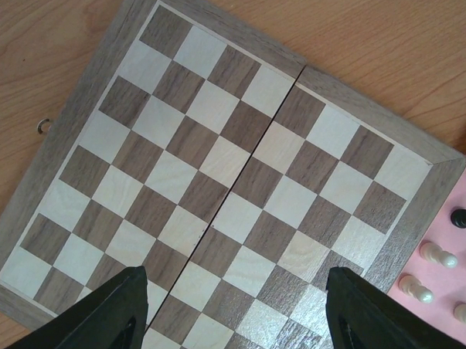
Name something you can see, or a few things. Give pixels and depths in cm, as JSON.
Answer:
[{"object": "board", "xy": [224, 167], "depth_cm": 22.7}]

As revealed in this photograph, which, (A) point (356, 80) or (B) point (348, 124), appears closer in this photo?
(B) point (348, 124)

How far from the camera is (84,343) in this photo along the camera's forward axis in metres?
0.060

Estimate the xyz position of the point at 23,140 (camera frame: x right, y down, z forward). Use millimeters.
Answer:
(-179, -29, 258)

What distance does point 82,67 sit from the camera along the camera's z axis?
10.04 inches

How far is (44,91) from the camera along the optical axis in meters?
0.256

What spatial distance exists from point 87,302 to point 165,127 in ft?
0.568

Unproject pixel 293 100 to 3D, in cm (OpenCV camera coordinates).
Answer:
(4.5, -5.5, 22.5)

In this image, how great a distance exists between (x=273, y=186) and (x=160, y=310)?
12.8 centimetres

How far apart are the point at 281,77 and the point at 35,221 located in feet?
0.717

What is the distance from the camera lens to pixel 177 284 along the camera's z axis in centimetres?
22.9

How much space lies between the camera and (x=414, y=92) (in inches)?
9.73

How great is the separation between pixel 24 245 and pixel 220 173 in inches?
6.41

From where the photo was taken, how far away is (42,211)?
233mm

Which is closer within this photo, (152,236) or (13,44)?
(152,236)

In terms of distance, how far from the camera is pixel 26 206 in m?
0.233

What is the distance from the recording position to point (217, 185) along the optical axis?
0.746 ft
